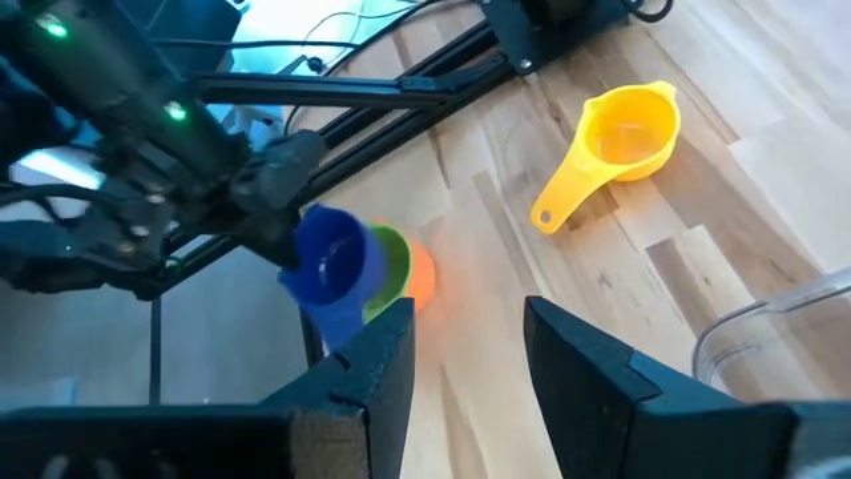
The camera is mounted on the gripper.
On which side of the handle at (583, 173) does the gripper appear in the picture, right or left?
left

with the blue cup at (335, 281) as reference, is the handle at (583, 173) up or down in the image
up

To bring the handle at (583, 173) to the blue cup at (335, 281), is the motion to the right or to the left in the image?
left

